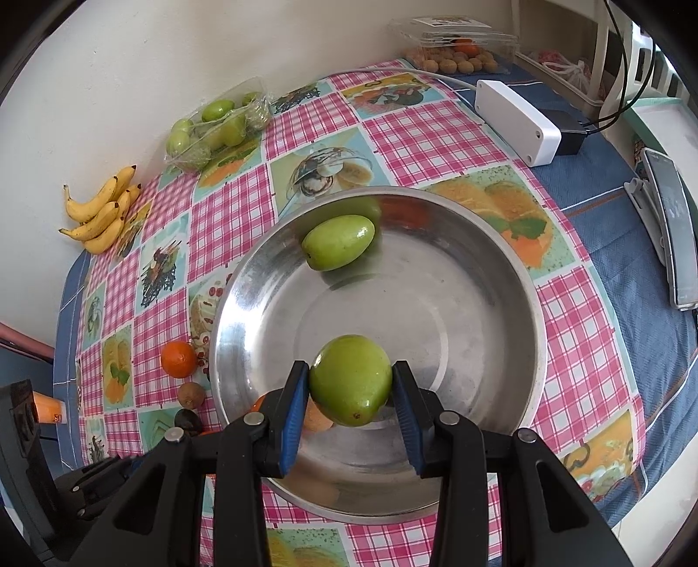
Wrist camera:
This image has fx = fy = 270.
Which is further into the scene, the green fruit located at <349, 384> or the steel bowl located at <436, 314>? The steel bowl
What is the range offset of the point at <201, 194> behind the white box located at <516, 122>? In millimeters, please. ~131 millimeters
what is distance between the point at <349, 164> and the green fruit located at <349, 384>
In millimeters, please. ~233 millimeters
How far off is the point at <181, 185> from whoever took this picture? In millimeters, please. ~355 millimeters
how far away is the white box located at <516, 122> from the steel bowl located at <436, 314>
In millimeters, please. ~214 millimeters
